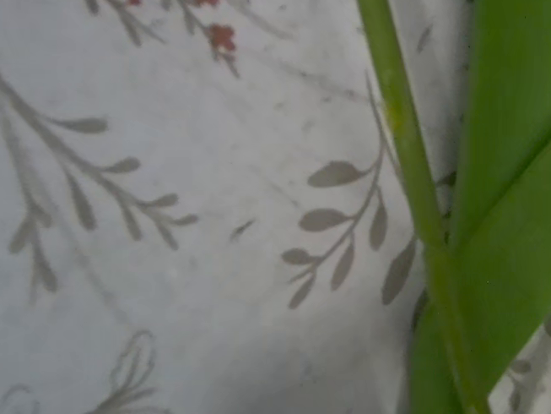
Q: Find the real distance, not the image one, between point x=35, y=2 and point x=351, y=327.
[a] 13 cm
[b] 7 cm
A: b
Q: the camera and point x=418, y=143 less than 18 cm apart?
[a] Yes
[b] No
A: a
Q: Along the viewing direction, how far away is point x=351, y=327?
[a] 16 cm
[b] 10 cm
A: b
